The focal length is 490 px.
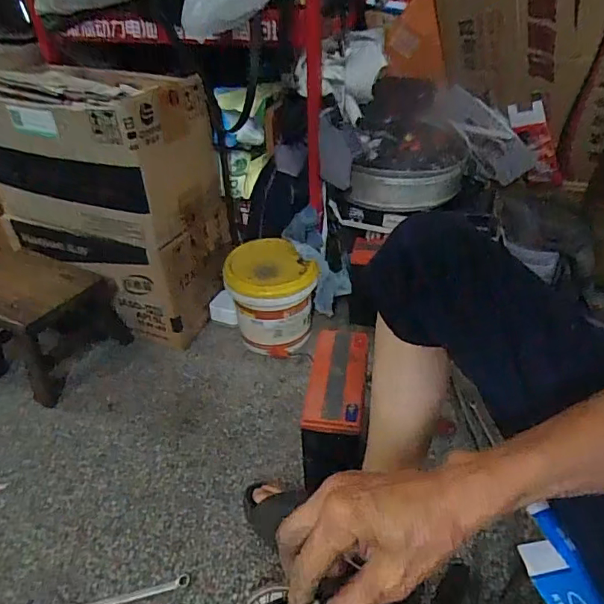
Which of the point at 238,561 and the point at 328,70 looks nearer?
the point at 238,561

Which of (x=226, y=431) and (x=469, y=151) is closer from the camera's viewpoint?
(x=226, y=431)

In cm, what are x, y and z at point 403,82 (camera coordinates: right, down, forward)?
(18.7, -40.6, 91.3)

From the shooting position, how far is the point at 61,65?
1.043 meters

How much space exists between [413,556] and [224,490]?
1.652ft

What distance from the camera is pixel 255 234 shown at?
1100 millimetres

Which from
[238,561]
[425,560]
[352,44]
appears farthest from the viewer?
[352,44]

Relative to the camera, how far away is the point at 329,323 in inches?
38.81

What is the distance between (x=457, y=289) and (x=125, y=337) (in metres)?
0.687

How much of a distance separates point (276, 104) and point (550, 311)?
2.297ft

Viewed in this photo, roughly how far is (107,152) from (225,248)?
0.373 m

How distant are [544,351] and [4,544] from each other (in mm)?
1043

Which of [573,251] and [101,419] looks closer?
[101,419]

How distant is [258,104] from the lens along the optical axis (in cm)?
88.8

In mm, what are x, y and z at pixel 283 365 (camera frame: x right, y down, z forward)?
(-38, 124, 957)

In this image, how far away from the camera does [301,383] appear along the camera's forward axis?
0.921 meters

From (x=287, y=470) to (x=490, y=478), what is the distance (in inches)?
19.85

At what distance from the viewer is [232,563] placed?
64.7 centimetres

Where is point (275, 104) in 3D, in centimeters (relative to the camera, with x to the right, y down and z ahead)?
(-5.0, -36.4, 89.7)

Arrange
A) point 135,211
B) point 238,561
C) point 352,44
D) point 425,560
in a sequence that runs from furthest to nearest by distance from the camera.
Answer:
point 352,44 → point 135,211 → point 238,561 → point 425,560

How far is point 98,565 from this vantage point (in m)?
0.652

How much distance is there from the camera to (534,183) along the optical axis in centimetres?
96.6

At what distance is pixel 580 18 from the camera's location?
0.794 metres
